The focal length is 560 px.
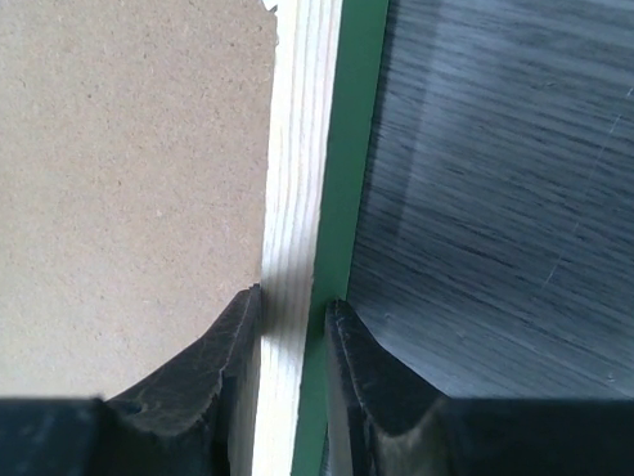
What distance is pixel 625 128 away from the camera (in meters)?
0.104

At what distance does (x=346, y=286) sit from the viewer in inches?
5.63

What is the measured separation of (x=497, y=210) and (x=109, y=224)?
0.460 ft

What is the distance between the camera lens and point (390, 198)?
13.7 cm

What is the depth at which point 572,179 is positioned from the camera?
11.3cm

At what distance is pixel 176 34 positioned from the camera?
6.06 inches

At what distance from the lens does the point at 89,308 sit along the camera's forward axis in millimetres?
231

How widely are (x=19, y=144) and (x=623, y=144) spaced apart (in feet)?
0.684

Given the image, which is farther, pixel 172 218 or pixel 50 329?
pixel 50 329

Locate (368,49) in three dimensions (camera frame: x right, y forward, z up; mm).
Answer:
(11, 117, 39)

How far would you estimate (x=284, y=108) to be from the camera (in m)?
0.120

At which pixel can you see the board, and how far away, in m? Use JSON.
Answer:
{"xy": [39, 128], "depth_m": 0.206}

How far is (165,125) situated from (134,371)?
11.2 centimetres

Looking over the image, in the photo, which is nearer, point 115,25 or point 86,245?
point 115,25

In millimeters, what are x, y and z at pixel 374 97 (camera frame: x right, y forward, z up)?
(13, 129, 33)

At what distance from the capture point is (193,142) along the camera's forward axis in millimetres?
165

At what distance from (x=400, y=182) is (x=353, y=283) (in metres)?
0.034

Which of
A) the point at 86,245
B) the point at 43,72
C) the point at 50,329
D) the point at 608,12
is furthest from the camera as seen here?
the point at 50,329
